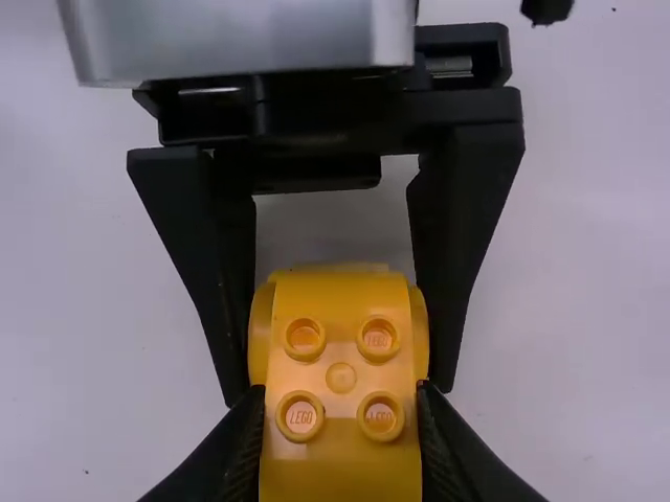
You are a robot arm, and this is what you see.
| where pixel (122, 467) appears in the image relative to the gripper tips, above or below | below |
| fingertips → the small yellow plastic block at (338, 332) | 0.7 inches |
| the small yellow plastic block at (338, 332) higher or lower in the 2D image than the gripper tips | higher |
